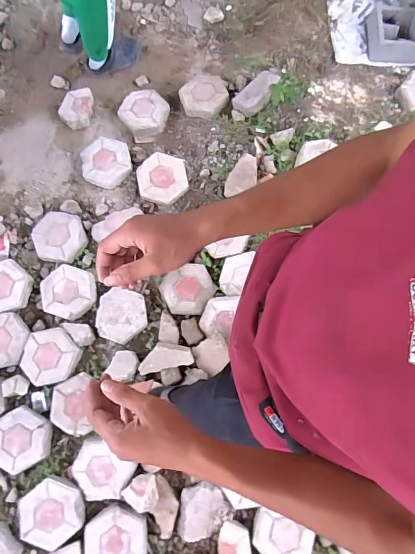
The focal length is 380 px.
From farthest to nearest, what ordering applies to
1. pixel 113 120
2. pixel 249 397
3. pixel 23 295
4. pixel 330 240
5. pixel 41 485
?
1. pixel 113 120
2. pixel 23 295
3. pixel 41 485
4. pixel 249 397
5. pixel 330 240

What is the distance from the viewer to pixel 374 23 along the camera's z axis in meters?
1.766

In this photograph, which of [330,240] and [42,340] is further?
[42,340]

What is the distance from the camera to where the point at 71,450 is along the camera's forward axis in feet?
4.514

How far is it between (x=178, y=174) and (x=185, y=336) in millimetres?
667

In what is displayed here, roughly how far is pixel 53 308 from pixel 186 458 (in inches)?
47.87

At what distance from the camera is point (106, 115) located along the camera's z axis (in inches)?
64.97

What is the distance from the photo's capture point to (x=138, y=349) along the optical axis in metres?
1.453

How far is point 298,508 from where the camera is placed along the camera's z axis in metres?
0.369

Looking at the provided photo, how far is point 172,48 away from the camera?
175.9 cm

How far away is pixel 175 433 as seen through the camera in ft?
1.272

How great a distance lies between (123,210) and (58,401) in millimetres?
760

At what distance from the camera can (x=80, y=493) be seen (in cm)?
129.6

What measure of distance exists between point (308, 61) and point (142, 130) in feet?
2.618

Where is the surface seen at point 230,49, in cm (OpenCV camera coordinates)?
(10.4, -102.2, 171.2)

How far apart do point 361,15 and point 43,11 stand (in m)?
1.482

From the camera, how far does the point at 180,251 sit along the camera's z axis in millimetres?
427

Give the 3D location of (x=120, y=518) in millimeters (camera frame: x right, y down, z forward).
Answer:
(-293, 810, 1277)

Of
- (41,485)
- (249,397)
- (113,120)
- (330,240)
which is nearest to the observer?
(330,240)

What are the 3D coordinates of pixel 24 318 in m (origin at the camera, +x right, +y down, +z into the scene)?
(-0.703, 0.158, 1.457)

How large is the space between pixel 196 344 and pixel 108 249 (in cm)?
101.6

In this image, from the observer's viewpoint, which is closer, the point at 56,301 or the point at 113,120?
the point at 56,301

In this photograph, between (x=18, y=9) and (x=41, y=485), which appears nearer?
(x=41, y=485)
